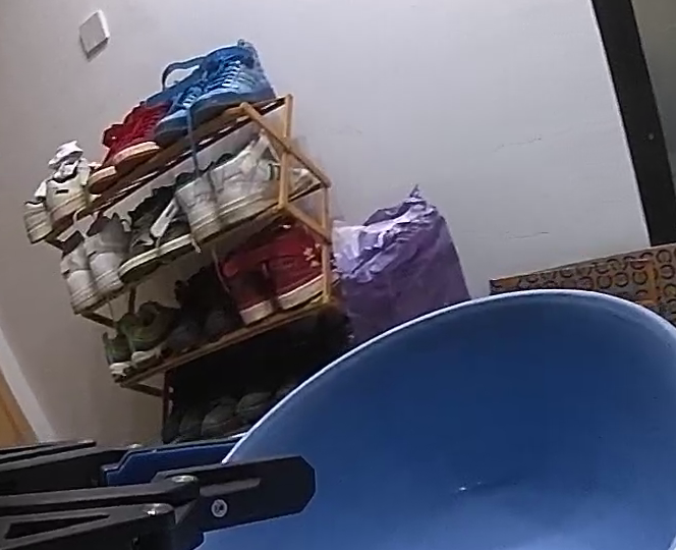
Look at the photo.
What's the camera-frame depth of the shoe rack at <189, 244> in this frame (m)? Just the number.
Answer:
1.30
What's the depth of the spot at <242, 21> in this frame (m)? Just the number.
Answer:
1.42
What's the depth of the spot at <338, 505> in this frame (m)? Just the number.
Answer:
0.23
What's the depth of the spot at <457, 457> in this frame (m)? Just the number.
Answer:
0.23
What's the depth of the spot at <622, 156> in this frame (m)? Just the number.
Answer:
1.20
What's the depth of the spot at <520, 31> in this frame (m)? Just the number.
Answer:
1.20
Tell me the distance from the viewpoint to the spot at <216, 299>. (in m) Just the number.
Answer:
1.43
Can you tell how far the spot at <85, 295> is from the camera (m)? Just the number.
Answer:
1.44
